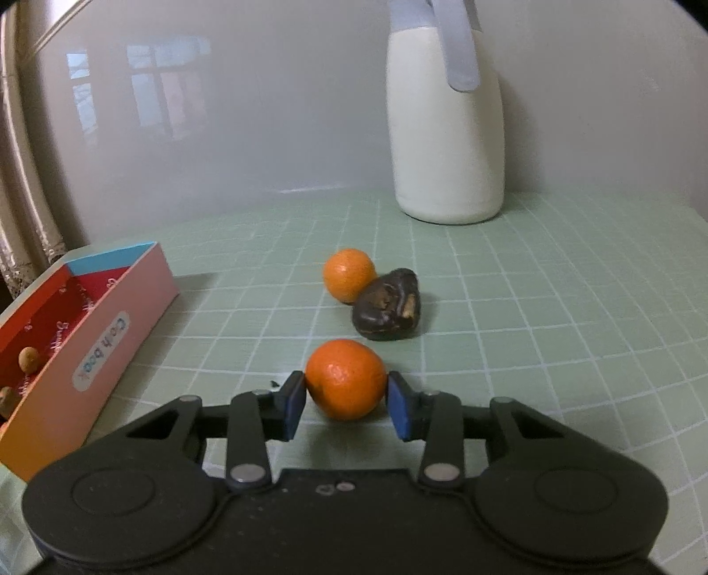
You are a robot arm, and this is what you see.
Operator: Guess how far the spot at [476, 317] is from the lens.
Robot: 213 millimetres.
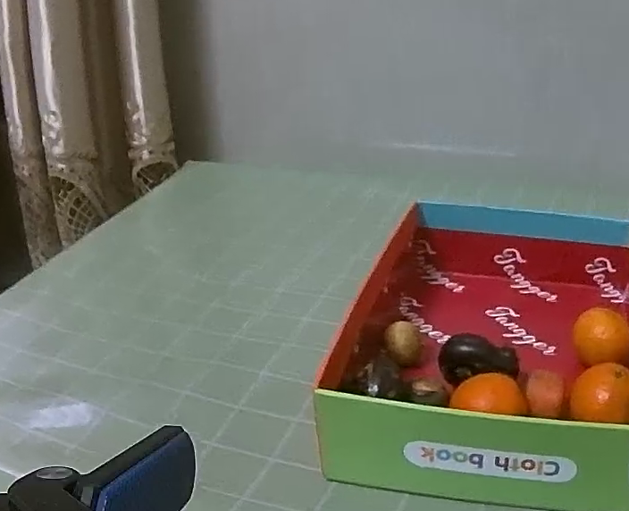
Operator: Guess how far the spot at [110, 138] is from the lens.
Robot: 807 millimetres.
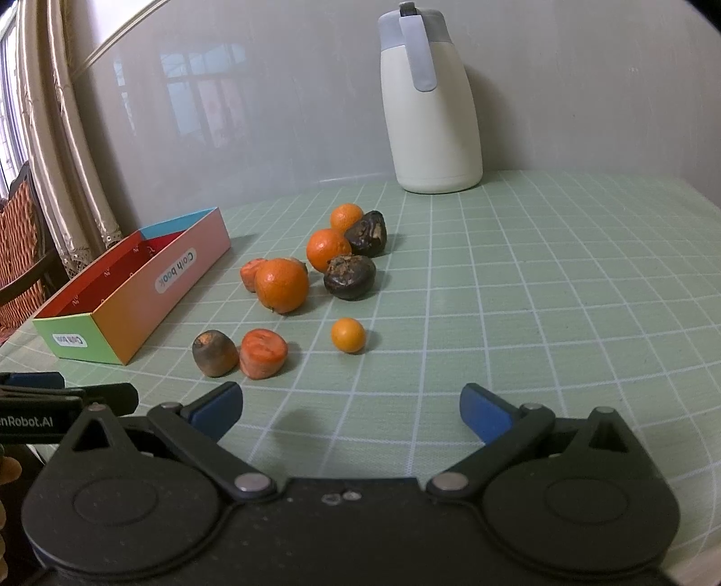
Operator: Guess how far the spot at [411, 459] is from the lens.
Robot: 136 millimetres.
